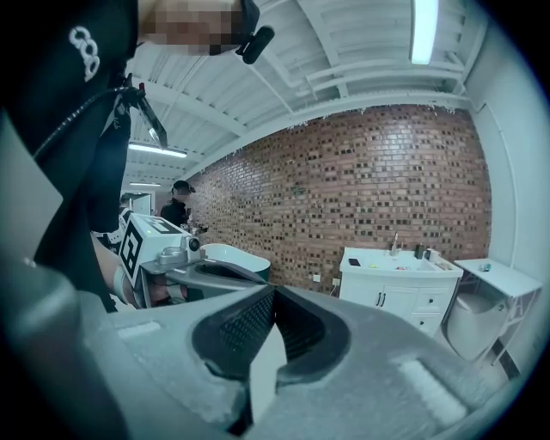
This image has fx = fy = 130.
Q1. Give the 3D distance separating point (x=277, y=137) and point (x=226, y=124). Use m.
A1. approx 0.765 m

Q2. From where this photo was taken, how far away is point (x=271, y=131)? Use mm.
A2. 1474 mm from the camera.

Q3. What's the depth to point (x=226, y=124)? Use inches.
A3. I'd estimate 57.8 in.

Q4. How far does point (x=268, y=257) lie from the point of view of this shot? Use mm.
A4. Looks like 1673 mm.

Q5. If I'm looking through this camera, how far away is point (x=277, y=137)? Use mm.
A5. Roughly 1442 mm.

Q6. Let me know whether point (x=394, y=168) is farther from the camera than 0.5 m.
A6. Yes.

